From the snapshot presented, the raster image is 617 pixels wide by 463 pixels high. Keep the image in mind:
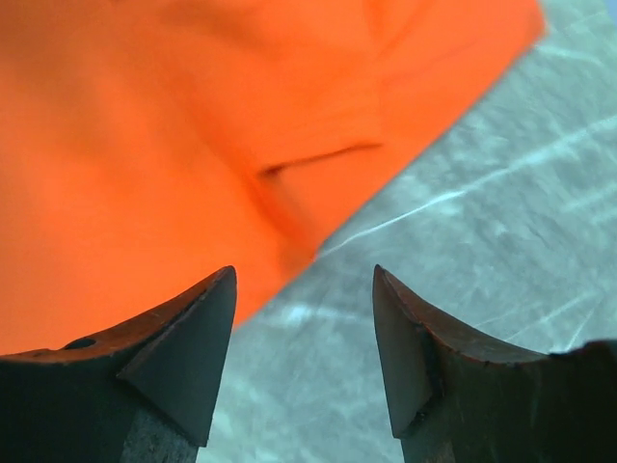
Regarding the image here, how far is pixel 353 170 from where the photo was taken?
0.730 ft

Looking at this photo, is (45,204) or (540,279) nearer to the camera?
(45,204)

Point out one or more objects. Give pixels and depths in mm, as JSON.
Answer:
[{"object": "orange t-shirt", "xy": [194, 145], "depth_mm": 207}]

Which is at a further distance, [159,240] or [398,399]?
[159,240]

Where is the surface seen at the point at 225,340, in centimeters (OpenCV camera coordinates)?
(-3.2, 3.9, 13.2)

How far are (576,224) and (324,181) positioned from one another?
18.0 cm

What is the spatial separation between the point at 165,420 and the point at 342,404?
19.7cm

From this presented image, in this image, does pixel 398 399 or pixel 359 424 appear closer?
pixel 398 399

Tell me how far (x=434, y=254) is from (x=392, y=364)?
0.149 m

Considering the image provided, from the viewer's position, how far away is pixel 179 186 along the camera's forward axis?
20.9cm

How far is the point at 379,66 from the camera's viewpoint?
0.690 feet

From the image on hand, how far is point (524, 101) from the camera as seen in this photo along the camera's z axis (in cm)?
23.6

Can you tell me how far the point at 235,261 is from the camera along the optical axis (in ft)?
0.722

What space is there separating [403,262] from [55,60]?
0.729 ft

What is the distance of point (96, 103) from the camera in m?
0.196

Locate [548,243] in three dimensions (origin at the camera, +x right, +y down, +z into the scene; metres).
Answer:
(0.159, 0.010, 0.257)

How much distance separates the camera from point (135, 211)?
207 mm

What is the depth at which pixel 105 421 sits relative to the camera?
61mm
